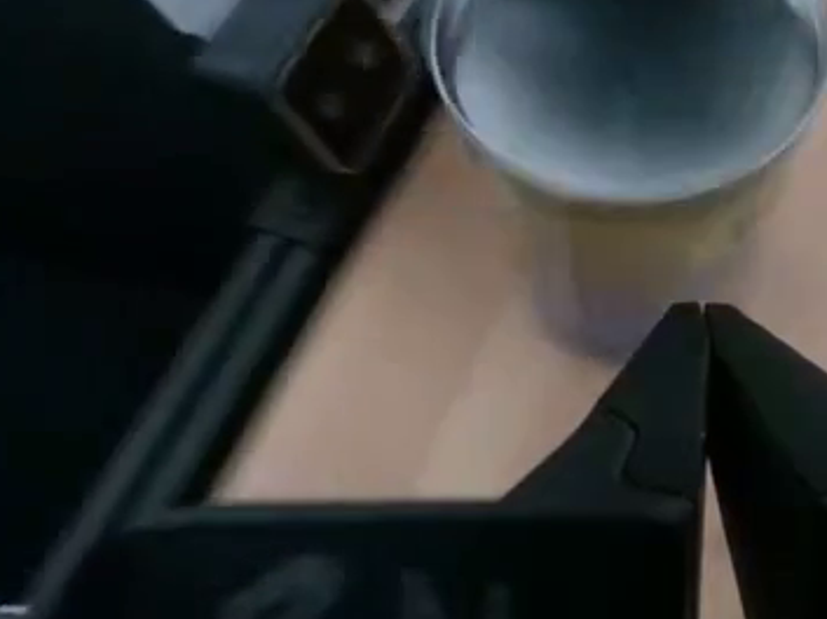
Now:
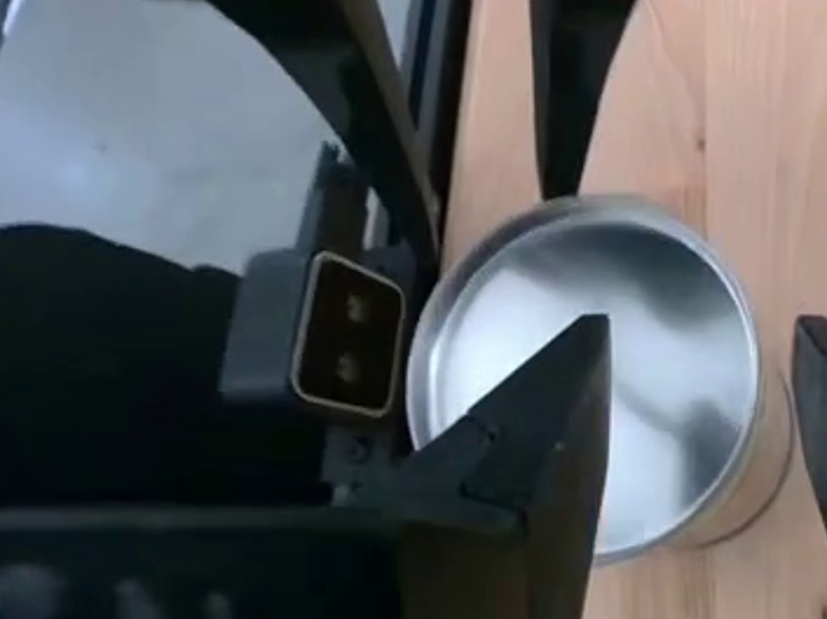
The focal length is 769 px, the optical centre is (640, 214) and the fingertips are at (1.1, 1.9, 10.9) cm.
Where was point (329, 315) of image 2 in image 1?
[331, 47]
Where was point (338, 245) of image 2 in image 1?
out of view
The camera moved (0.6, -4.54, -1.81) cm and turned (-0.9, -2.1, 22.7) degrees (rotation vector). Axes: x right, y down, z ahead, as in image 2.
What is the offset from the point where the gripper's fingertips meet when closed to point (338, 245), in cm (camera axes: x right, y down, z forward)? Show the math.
In image 1: out of view, so can't triangulate
Depth ~ 23.3 cm
Right of the camera = (x - centre x) * depth / focal length = (338 - 640) * 23.3 / 769 = -9.2 cm
Down from the camera = (y - centre y) * depth / focal length = (245 - 214) * 23.3 / 769 = 0.9 cm
Offset = (right, down, depth) - fingertips = (-9.2, 0.9, 23.3) - (1.1, 1.9, 10.9) = (-10.3, -1.0, 12.4) cm
Is that point where the fingertips would close? no
